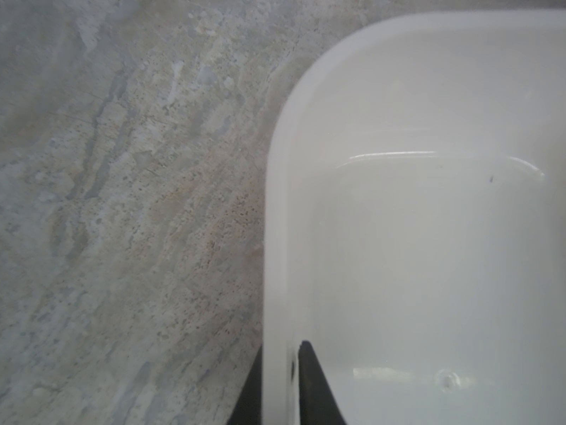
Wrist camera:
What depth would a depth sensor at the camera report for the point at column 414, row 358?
The point at column 414, row 358 is at a depth of 11.1 cm.
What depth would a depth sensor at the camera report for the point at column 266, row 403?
The point at column 266, row 403 is at a depth of 6.4 cm.
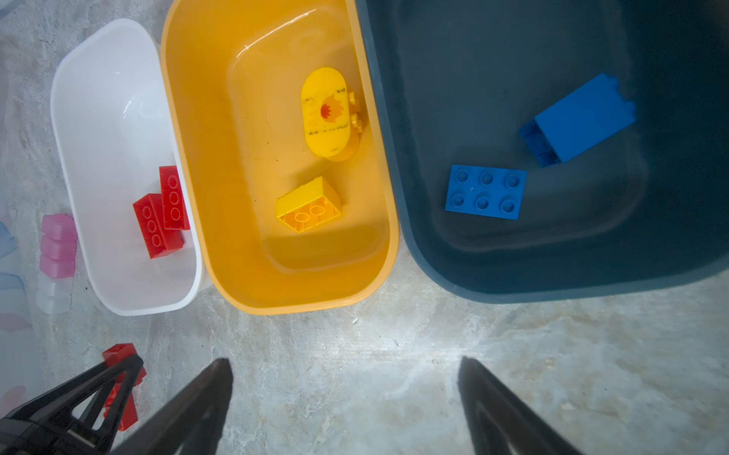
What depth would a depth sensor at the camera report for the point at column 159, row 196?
The point at column 159, row 196 is at a depth of 29.3 cm.
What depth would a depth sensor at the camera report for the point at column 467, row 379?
The point at column 467, row 379 is at a depth of 8.8 cm.
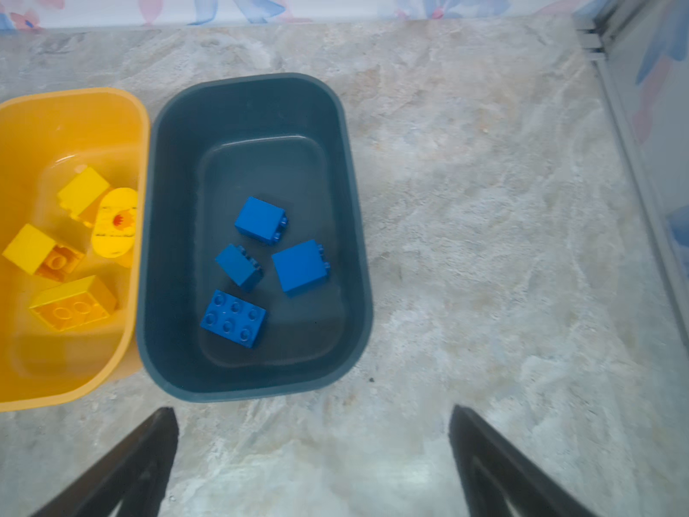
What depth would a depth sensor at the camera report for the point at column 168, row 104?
The point at column 168, row 104 is at a depth of 23.4 cm.
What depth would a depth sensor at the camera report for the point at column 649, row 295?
The point at column 649, row 295 is at a depth of 28.9 cm.
